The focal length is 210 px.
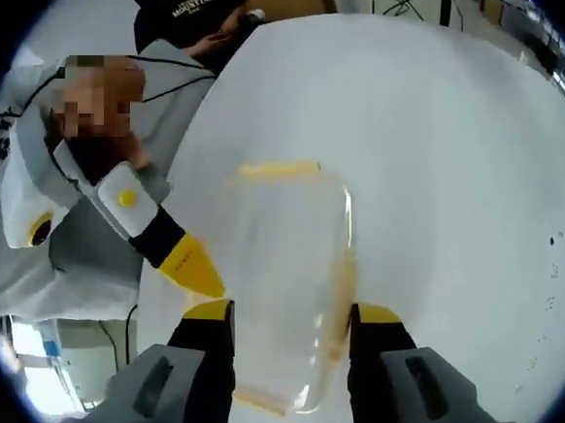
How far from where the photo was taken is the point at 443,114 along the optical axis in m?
0.177

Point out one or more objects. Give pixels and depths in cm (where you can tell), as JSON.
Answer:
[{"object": "seated person", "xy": [87, 230]}, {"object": "container", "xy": [289, 278], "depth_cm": 19.1}, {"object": "white table", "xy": [455, 173], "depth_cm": 15.9}]

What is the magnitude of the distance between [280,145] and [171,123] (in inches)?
8.92

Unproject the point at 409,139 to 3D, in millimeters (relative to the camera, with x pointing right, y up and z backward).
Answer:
(139, 81, -186)

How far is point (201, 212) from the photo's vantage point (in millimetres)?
251

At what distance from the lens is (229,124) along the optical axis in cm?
28.1

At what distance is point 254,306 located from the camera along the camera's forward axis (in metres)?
0.195

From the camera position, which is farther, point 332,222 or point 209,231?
point 209,231

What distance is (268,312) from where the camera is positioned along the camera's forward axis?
0.619ft

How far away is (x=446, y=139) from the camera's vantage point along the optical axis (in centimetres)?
17.0

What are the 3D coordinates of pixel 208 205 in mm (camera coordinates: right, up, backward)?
(-94, 8, -250)

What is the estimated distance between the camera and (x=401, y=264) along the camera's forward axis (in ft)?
0.524

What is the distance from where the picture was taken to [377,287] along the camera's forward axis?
16.2cm

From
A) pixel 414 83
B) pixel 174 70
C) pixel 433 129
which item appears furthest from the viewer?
pixel 174 70

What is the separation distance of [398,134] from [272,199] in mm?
160

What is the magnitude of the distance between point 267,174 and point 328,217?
0.087m

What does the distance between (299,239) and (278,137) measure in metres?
0.128
